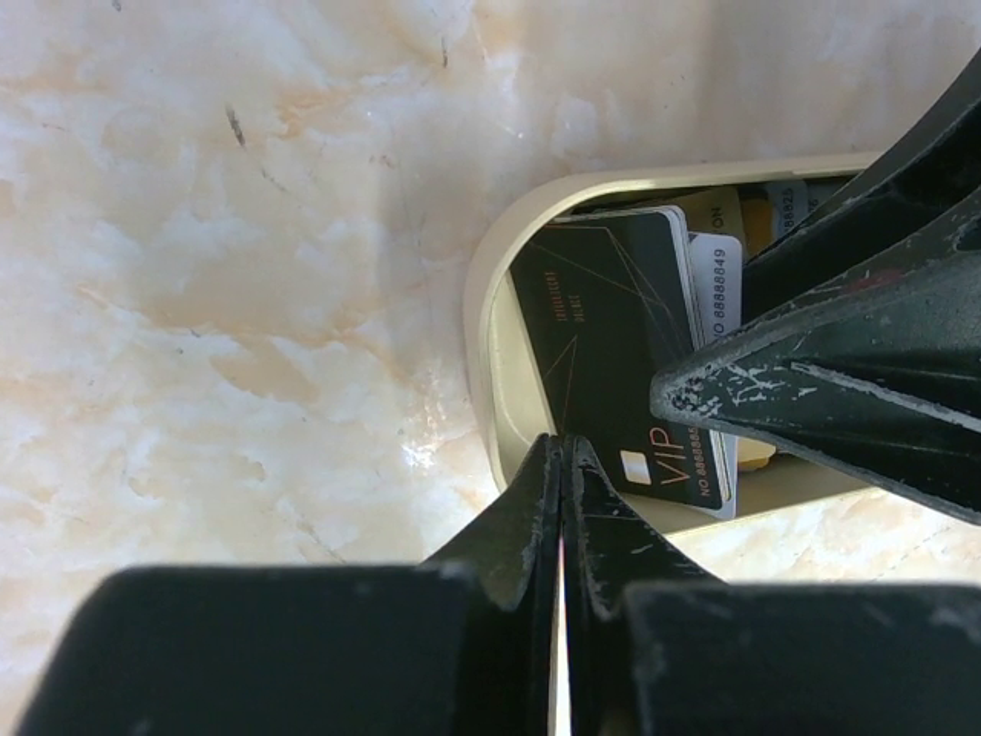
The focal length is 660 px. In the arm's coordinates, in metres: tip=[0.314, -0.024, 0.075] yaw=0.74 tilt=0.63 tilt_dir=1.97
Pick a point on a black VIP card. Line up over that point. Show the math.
Black VIP card: at (598, 269)
Going straight down, the gripper lands at: (519, 381)
Error right in the picture ≈ 0.016 m
Error up in the picture ≈ 0.037 m
Picture right, in the arm's axes = (cos(yaw), sin(yaw)) = (cos(0.74), sin(0.74)) = (0.738, 0.674)
Picture up, in the arm's axes = (-sin(yaw), cos(yaw)) = (-0.674, 0.738)
Move = error right * picture right + error up * picture up = 0.016 * (0.738, 0.674) + 0.037 * (-0.674, 0.738) = (-0.013, 0.038) m
Goal = tip + move = (0.314, -0.024) + (-0.013, 0.038) = (0.301, 0.014) m
Distance to move = sqrt((-0.013)^2 + 0.038^2) = 0.040 m
Lined up before the move (within 0.02 m)? 0.040 >= 0.02, so no
